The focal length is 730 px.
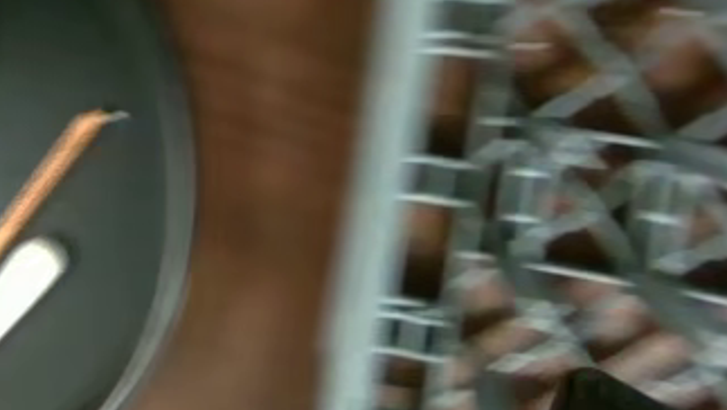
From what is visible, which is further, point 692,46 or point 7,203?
point 7,203

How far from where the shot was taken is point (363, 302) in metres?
0.236

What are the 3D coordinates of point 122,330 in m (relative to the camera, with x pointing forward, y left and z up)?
(0.345, 0.116, -0.061)

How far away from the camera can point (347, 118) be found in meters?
0.325

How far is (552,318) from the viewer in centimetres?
32.9

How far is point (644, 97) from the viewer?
1.004 feet

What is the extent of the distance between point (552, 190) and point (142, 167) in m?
0.178

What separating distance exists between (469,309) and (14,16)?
0.817 feet

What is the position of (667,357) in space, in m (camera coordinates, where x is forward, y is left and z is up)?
(0.333, -0.121, -0.061)

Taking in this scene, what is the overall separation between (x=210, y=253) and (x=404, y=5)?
167 mm

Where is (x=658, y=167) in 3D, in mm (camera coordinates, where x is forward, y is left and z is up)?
(308, -111, 15)

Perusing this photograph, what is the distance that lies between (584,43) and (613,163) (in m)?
0.048

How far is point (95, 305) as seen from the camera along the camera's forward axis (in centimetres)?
34.4

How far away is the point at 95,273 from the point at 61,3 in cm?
13.1

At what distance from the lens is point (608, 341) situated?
33.3 cm

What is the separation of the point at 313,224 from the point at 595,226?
0.377 ft

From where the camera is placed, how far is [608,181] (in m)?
0.312

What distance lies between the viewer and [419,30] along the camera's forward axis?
0.222m

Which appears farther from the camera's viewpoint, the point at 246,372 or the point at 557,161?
the point at 246,372

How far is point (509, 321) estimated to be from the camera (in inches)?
13.04
